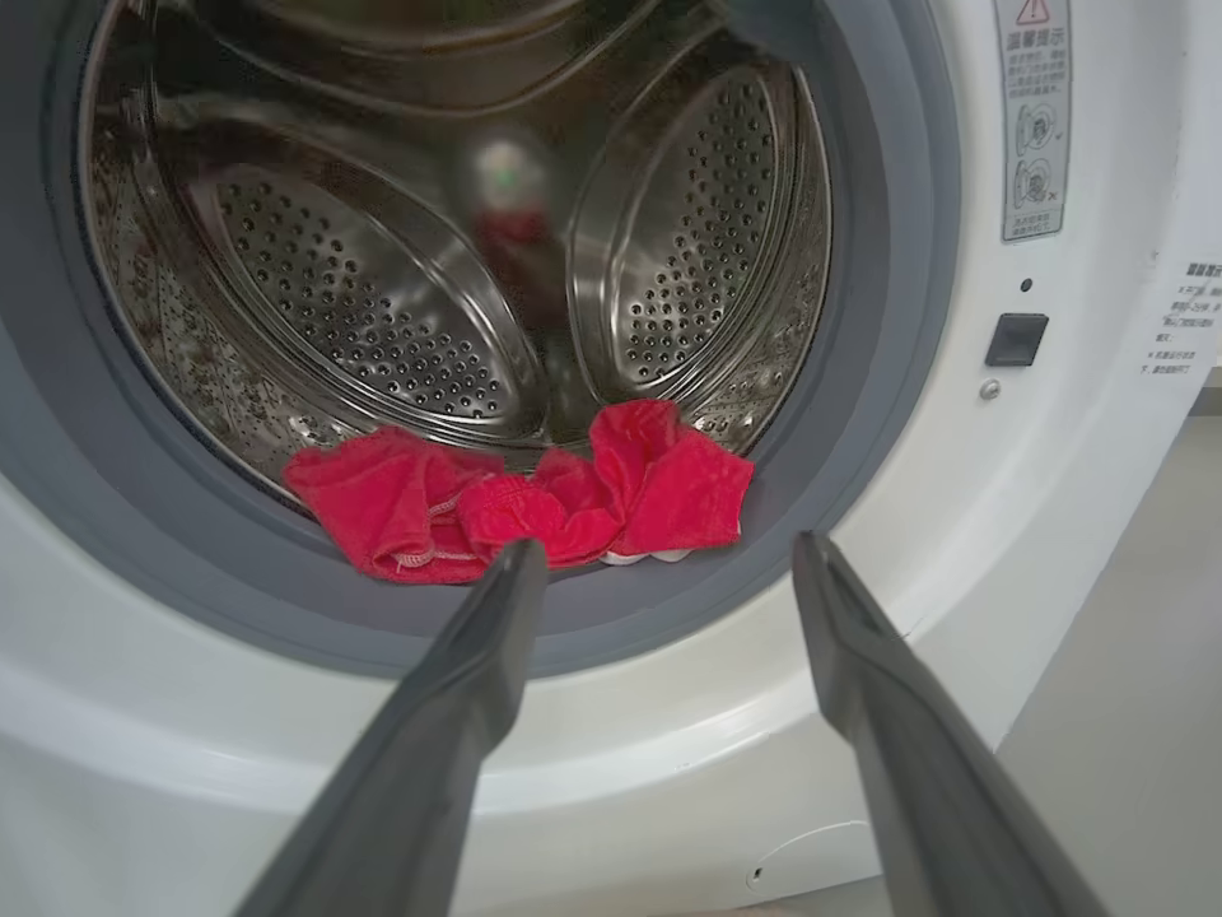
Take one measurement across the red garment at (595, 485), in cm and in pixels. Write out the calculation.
Actual size ≈ 22.2 cm
Edges: (316, 516), (753, 469)
Size in pixels = √((753 − 316)² + (516 − 469)²) = 440 px
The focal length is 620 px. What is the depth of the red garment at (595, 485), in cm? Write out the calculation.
Distance = focal length × actual size / size in pixels = 620 × 22.2 / 440 = 31.3 cm
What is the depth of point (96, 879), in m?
0.36
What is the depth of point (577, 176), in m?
0.50
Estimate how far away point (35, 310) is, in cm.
20.3
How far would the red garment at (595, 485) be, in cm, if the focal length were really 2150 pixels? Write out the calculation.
Distance = focal length × actual size / size in pixels = 2150 × 22.2 / 440 = 108.5 cm
